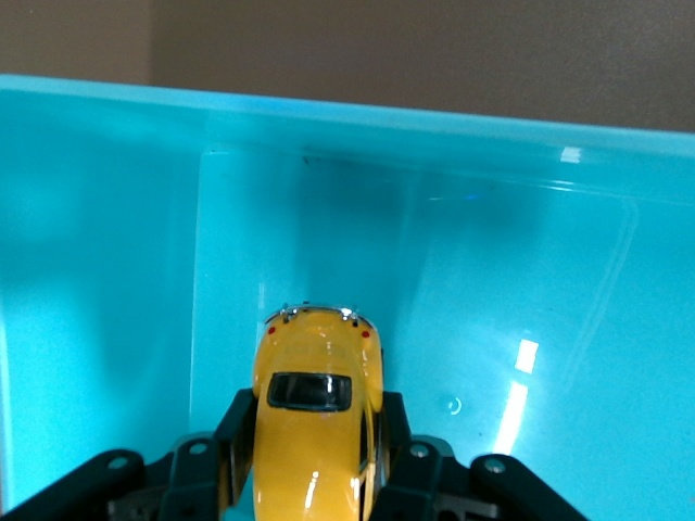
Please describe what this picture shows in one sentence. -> A black robotic gripper holds a yellow toy Beetle car over a glossy turquoise plastic bin that rests on a brown surface.
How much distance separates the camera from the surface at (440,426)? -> 210 mm
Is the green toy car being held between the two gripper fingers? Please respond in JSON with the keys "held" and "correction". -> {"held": true, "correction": "The toy car is yellow, not green."}
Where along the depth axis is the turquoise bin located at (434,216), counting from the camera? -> 193 mm
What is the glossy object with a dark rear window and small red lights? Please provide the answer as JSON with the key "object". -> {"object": "toy car"}
